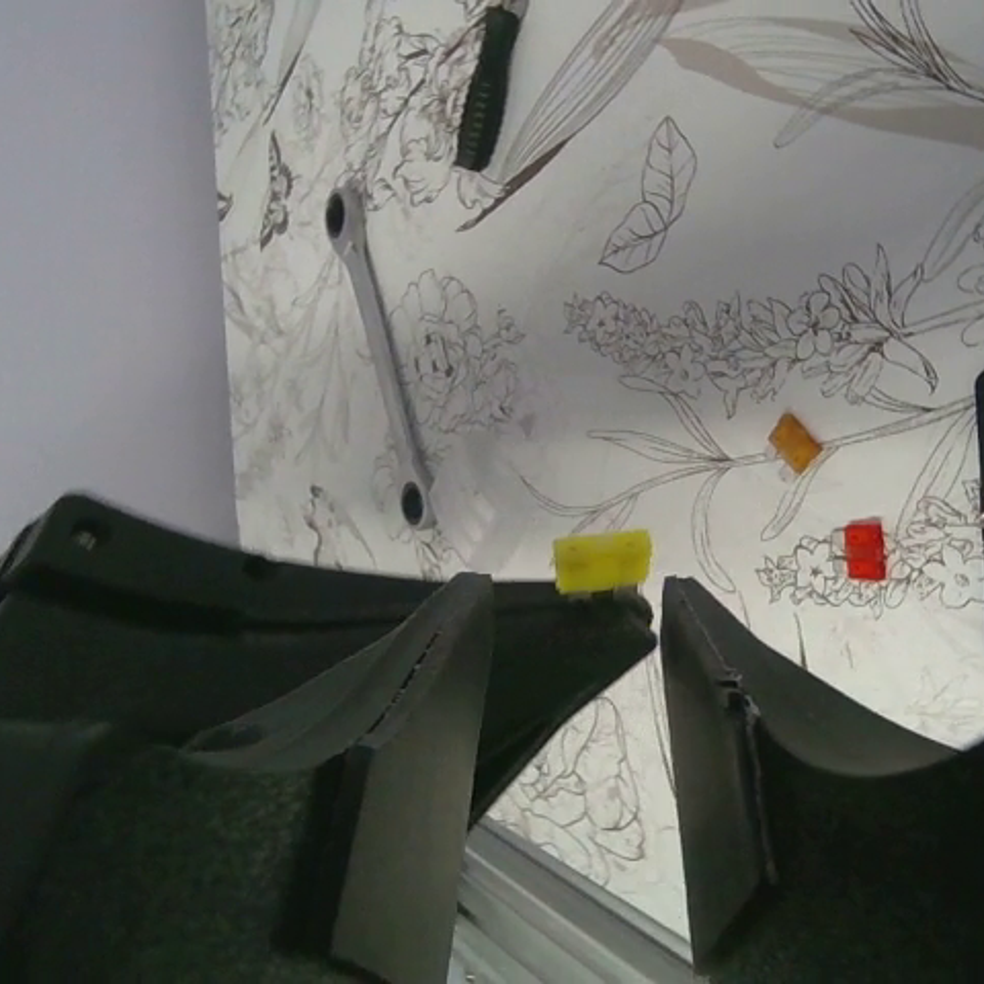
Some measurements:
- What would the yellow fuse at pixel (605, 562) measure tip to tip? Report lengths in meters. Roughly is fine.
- Maybe 0.02 meters.
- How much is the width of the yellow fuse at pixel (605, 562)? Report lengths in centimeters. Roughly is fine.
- Probably around 1 centimeter.
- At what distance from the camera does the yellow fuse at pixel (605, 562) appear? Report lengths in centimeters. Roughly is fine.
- About 16 centimeters.
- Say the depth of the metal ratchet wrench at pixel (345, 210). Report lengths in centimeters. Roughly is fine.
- It's 51 centimeters away.
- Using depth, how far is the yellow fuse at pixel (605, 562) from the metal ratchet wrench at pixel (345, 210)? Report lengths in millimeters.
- My estimate is 433 millimeters.
